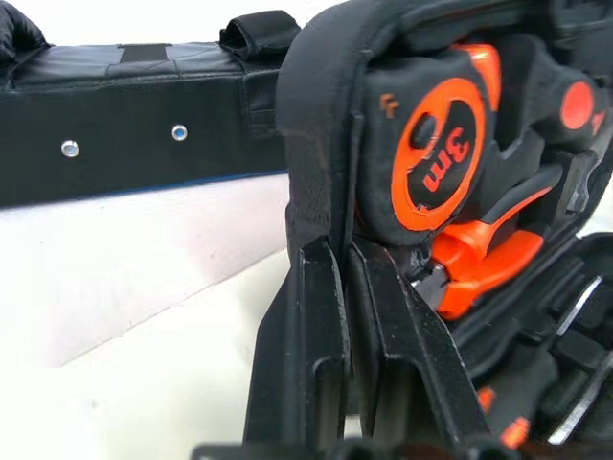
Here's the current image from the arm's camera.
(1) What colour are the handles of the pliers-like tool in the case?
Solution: Orange and black
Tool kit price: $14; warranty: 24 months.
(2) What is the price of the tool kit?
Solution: $14
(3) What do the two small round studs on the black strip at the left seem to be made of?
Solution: Shiny metal
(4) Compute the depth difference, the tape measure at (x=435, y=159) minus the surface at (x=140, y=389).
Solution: about -0.070 metres
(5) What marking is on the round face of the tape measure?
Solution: It is marked "3m", which appears turned on its side in the photo.
